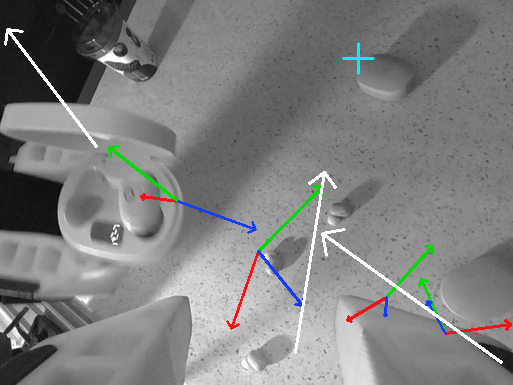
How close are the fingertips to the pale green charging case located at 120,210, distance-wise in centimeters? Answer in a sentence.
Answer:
That's about 6.2 cm.
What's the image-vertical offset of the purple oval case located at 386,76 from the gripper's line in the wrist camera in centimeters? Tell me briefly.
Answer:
Estimate: 4.0 cm up.
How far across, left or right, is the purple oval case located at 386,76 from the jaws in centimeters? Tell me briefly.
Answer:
Probably 12.8 cm right.
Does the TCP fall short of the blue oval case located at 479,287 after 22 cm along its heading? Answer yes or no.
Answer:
No.
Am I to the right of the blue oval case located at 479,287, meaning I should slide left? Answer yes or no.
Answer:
No.
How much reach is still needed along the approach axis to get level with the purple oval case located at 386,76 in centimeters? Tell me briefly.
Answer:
About 27.2 cm along the axis.
